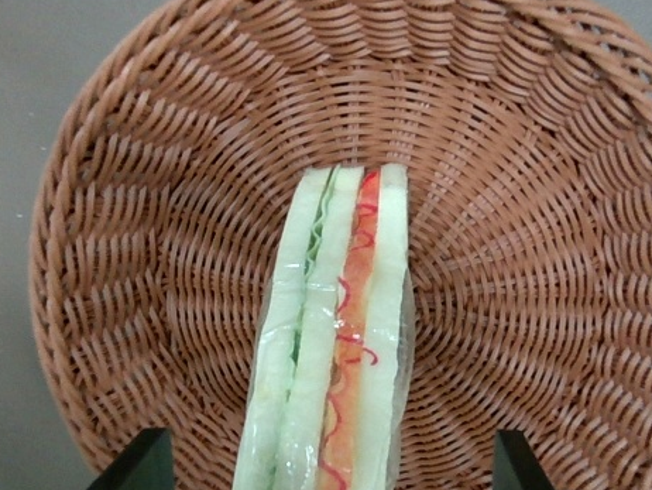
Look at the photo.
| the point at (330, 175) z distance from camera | 24 centimetres. |
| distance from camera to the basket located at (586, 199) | 24 centimetres. |
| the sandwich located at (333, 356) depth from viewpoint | 19 centimetres. |
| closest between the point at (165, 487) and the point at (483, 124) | The point at (165, 487). |
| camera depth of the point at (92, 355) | 26 centimetres. |
